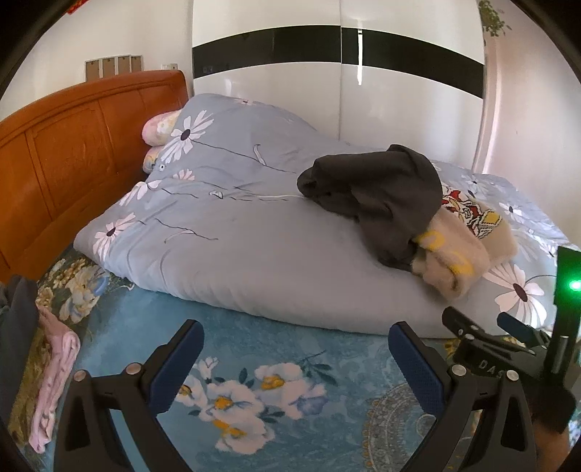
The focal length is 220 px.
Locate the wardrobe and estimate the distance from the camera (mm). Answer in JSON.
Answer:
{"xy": [400, 94], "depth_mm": 929}

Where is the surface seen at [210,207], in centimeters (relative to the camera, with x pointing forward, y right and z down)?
(48.9, -19.3, -11.0)

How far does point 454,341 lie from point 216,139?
80.7 cm

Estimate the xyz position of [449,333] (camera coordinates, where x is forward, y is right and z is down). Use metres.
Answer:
(0.257, 0.232, 0.118)

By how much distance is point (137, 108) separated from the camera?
0.64 metres

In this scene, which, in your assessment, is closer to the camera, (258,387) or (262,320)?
(258,387)

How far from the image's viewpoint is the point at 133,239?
38.4 centimetres

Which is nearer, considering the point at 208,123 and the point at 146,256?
the point at 146,256

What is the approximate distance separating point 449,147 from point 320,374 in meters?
1.52

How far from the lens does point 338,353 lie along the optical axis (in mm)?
269

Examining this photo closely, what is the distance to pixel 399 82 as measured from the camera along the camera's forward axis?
0.88m

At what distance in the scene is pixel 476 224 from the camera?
0.35m

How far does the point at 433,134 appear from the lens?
1.04 metres

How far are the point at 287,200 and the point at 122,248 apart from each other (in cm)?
38.8

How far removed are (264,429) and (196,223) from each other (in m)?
0.39

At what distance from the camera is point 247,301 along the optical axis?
311 mm

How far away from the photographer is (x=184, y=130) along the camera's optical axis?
624mm

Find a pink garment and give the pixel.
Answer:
[54, 381]

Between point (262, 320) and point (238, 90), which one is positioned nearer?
point (262, 320)
